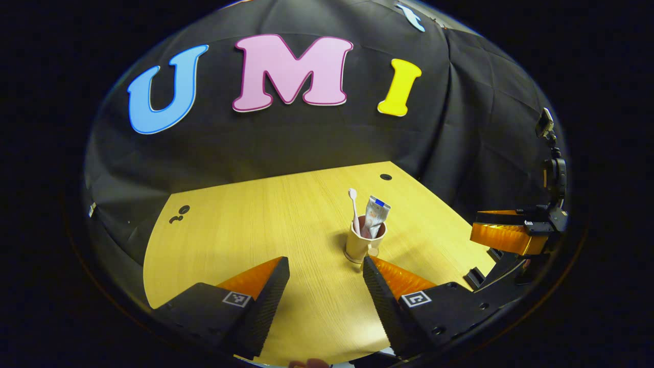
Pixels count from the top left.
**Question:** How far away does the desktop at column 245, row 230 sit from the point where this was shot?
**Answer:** Approximately 41.2 centimeters.

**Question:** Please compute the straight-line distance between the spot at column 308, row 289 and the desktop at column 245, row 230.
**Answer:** Approximately 25.2 centimeters.

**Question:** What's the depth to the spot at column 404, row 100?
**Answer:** Approximately 52.2 centimeters.

